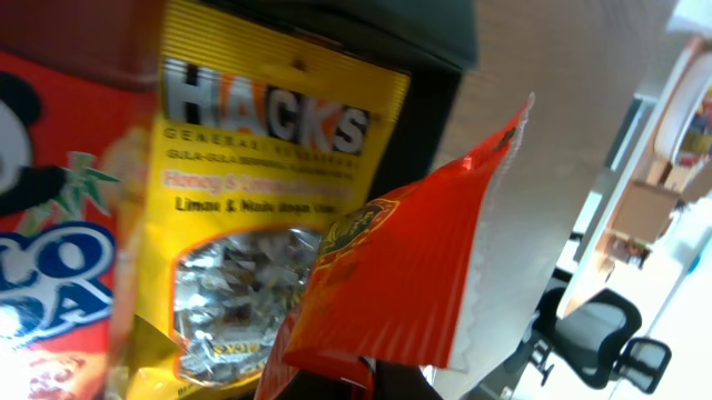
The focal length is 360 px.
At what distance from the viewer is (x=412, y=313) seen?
0.072 meters

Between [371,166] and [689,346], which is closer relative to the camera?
[371,166]

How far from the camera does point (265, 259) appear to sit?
15.3cm

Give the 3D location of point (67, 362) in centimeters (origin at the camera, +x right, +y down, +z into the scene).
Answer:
(-6.7, 3.7, 8.2)

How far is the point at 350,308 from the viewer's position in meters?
0.076

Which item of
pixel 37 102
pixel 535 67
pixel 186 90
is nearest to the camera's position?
pixel 37 102

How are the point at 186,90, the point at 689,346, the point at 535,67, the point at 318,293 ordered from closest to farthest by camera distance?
the point at 318,293 < the point at 186,90 < the point at 535,67 < the point at 689,346

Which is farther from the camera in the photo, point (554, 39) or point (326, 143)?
point (554, 39)

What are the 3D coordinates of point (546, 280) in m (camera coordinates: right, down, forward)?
(0.406, 0.174, 0.777)

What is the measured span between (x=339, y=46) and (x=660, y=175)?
4.113 ft

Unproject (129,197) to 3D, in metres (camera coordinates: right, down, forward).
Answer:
(-0.051, -0.001, 0.080)

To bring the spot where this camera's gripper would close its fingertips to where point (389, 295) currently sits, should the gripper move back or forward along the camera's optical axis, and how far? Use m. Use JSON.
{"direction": "back", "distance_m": 0.019}

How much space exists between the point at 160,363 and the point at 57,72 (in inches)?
4.62

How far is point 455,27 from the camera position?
137mm

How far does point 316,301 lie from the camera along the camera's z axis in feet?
0.265

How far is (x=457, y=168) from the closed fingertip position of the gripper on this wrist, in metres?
0.051

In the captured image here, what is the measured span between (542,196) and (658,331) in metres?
3.253

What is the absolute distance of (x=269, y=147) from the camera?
0.471 feet

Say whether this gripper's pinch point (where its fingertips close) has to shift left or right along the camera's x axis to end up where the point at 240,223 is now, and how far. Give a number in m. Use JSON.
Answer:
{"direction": "left", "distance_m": 0.044}

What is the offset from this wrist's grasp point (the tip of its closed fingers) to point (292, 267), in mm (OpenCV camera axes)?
(-29, -3, 69)

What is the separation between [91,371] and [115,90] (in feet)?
0.224

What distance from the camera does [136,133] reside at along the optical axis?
0.076 meters

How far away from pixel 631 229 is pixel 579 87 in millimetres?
768

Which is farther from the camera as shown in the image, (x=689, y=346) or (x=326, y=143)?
(x=689, y=346)

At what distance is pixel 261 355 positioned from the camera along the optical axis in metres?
0.170

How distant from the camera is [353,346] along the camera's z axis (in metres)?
0.069

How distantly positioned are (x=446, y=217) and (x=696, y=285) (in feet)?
12.108
